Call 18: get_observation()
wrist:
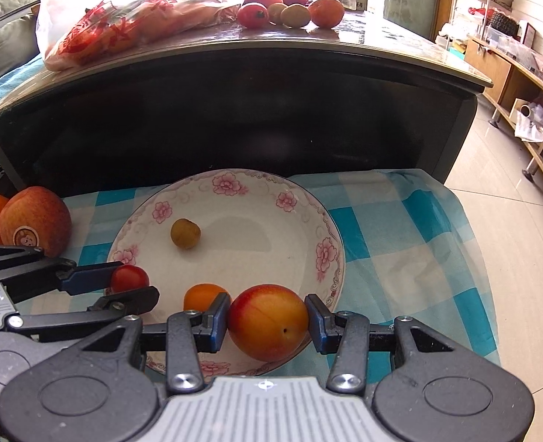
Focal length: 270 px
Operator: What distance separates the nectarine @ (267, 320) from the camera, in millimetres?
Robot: 112 millimetres
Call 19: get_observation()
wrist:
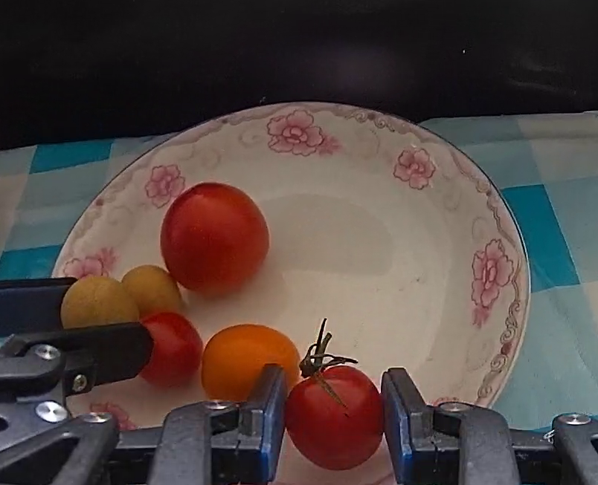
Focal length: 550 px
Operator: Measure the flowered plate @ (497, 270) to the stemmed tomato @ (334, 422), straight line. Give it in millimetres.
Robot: 92 millimetres
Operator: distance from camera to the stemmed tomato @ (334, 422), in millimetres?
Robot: 122 millimetres
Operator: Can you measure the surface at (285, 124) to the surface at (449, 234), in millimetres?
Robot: 89 millimetres
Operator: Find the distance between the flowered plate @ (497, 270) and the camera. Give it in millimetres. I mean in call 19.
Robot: 183 millimetres
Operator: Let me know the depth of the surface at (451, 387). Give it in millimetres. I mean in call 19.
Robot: 168 millimetres
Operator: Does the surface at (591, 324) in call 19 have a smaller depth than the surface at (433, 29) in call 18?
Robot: yes
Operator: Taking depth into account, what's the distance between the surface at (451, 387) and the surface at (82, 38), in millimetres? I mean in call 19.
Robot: 237 millimetres
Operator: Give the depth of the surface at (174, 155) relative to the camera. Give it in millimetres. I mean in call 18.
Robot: 259 millimetres
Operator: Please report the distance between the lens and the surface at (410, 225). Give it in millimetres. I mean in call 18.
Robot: 229 millimetres
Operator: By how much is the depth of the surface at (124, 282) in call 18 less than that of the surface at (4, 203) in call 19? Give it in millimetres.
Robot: 126 millimetres
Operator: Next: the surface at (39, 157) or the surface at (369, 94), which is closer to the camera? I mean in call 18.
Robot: the surface at (369, 94)
